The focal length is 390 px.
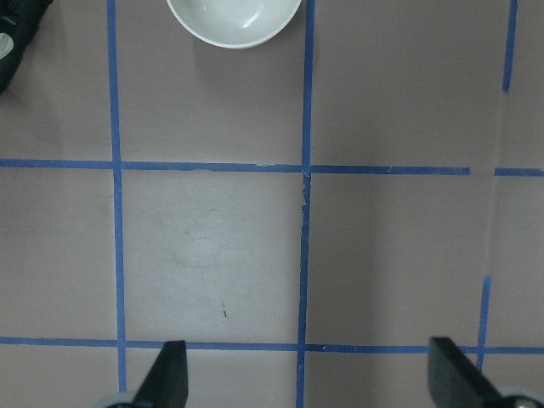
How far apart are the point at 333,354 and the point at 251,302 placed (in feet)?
0.429

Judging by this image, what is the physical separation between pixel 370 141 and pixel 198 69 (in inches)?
8.98

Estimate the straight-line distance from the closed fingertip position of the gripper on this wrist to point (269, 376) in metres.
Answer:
0.408

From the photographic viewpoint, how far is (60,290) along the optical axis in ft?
1.689

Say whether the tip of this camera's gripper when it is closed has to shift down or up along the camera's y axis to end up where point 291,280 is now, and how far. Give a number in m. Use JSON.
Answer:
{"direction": "down", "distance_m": 0.039}

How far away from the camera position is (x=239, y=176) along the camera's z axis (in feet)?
1.625

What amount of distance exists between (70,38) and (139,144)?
0.488 ft

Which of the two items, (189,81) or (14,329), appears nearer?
(189,81)

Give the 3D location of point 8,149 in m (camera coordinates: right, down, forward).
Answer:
(-0.332, -0.071, 0.491)

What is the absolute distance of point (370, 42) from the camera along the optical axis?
0.474 meters

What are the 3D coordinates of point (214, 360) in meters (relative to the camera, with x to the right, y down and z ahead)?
(-0.080, 0.208, 0.527)

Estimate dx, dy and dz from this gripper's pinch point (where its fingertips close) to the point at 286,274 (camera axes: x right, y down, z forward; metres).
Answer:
(0.004, 0.031, 0.351)

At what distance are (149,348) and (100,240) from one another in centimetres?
15.7

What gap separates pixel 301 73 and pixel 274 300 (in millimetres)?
289

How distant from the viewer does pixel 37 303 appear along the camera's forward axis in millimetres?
517

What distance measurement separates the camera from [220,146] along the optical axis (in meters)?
0.491

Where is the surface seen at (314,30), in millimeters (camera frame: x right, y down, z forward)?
(49, -211, 473)

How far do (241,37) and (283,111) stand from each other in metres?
0.099

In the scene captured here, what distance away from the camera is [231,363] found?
52.7cm

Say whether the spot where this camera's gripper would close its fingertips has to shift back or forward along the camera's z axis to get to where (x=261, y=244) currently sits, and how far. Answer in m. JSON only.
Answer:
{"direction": "forward", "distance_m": 0.346}

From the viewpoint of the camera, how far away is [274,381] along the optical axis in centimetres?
53.0

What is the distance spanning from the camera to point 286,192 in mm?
498

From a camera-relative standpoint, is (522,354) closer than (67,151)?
No

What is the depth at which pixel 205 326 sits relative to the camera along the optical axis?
521 mm
